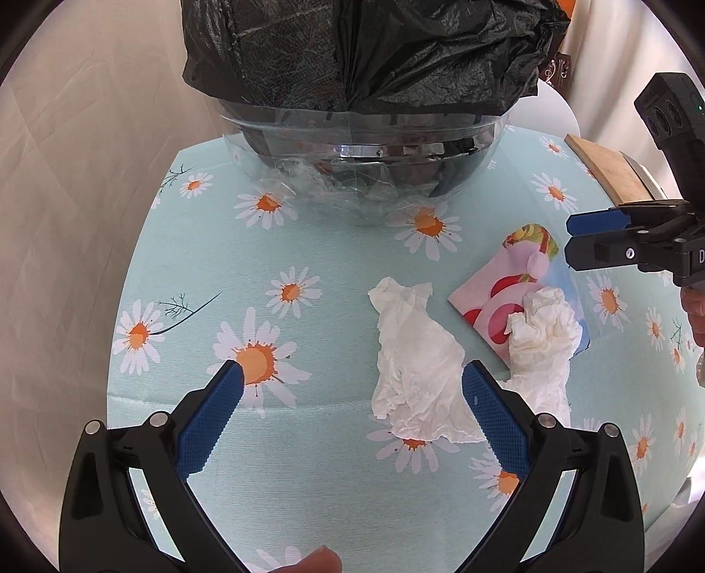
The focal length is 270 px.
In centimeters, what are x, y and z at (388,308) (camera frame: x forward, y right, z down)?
(15.5, 2.1, 1.3)

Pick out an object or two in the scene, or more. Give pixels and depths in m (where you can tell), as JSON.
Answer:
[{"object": "wooden cutting board", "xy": [613, 172]}, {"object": "long crumpled white tissue", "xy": [417, 375], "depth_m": 0.133}, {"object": "crumpled black trash bag", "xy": [366, 57], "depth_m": 0.073}, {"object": "smaller white tissue wad", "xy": [544, 340], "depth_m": 0.113}]

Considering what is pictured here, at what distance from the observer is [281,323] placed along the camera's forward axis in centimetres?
16.7

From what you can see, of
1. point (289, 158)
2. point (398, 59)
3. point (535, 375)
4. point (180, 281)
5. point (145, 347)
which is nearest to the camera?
point (398, 59)

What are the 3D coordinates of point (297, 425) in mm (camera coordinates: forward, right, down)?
(138, -31, 79)

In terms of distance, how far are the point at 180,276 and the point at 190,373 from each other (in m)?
0.080

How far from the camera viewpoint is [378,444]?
0.132 metres

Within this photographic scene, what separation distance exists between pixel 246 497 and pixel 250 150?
0.221 meters

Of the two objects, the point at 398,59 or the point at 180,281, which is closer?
the point at 398,59

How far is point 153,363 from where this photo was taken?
0.152 meters

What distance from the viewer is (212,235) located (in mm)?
203

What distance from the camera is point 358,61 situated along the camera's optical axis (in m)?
0.075

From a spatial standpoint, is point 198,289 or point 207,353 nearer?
point 207,353

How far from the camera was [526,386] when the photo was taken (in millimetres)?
109

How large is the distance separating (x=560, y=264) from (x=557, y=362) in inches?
2.52

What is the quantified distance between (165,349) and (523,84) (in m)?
0.260

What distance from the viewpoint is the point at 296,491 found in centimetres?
11.9

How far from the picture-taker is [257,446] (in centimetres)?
13.1
